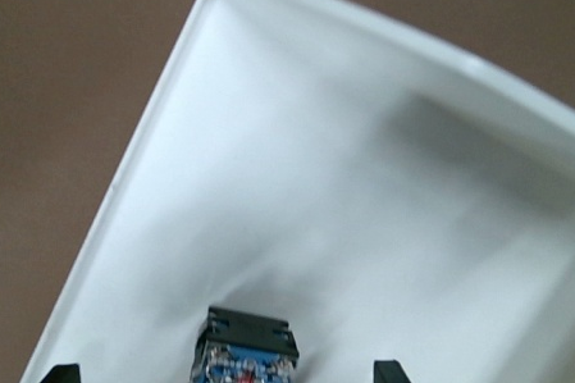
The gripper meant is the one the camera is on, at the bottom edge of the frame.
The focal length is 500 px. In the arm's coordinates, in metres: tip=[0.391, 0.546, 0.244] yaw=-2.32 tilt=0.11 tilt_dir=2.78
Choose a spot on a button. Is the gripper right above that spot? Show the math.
Button: pixel (243, 382)
Going straight down, the gripper lands at: (228, 360)
Error right in the image ~ 0.006 m
Error up in the image ~ -0.008 m
Image right, in the arm's axes = (cos(yaw), sin(yaw)) = (cos(-2.32), sin(-2.32)) = (-0.681, -0.732)
Image up, in the arm's axes = (-sin(yaw), cos(yaw)) = (0.732, -0.681)
Move = error right * image right + error up * image up = 0.006 * (-0.681, -0.732) + (-0.008) * (0.732, -0.681) = (-0.010, 0.001) m
New position = tip + move = (0.391, 0.546) + (-0.010, 0.001) = (0.381, 0.547) m
Length of the move = sqrt((-0.010)**2 + 0.001**2) = 0.010 m
Lined up (within 0.02 m)? 0.010 < 0.02, so yes
